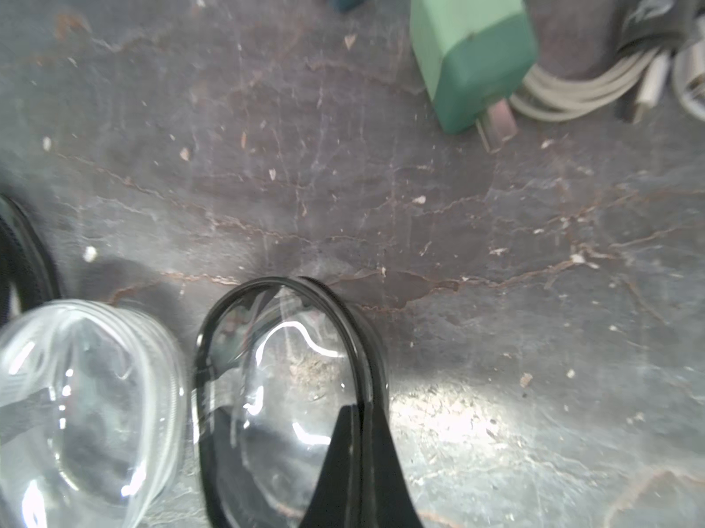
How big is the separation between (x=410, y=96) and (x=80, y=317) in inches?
7.09

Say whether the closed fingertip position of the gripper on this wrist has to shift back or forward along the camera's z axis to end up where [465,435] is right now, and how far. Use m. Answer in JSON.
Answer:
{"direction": "forward", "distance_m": 0.042}

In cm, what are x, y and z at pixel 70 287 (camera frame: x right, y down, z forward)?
(-15.1, 1.2, 16.2)

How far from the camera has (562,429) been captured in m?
0.133

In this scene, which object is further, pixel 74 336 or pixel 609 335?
pixel 74 336

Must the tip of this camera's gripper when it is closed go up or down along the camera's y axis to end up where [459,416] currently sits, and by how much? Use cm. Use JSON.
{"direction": "down", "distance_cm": 1.8}

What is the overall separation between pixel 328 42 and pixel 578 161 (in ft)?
0.403

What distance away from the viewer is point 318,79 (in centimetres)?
13.8

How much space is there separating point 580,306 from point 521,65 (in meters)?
0.097

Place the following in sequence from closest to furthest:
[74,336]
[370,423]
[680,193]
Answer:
[370,423] < [680,193] < [74,336]

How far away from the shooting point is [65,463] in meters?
0.162

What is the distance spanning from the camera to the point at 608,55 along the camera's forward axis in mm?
120

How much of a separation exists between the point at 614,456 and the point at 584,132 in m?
0.134

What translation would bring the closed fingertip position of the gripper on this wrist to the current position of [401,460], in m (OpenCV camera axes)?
(0.022, 0.040, 0.047)

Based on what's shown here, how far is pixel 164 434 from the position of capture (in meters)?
0.136

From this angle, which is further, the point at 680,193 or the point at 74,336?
the point at 74,336

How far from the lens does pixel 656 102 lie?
0.392 feet

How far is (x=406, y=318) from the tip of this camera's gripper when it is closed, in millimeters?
54

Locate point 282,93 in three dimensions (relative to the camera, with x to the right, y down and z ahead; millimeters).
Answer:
(-33, -77, 141)

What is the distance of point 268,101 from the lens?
14.2cm

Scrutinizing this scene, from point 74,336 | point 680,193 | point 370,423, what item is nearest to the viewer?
point 370,423

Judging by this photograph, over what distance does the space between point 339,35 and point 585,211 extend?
0.133 metres

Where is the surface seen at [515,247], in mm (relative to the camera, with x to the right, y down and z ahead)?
(73, -7, 131)

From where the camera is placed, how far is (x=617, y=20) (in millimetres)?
119

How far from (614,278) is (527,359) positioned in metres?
0.049

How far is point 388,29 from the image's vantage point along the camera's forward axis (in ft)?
0.434

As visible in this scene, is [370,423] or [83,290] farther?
[83,290]
